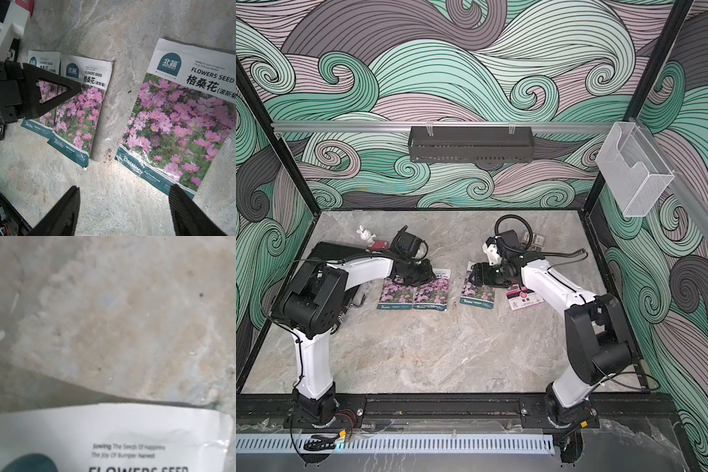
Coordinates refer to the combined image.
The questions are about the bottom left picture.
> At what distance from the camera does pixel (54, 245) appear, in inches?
About 3.4 inches.
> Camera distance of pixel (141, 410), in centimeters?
I'd say 10.4 centimeters.
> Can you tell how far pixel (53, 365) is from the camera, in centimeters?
Its depth is about 8.7 centimeters.
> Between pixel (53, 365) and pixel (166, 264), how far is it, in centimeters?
My estimate is 5.0 centimeters.
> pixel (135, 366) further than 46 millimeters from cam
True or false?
True.
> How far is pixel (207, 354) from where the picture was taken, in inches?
Somewhere near 4.8 inches.
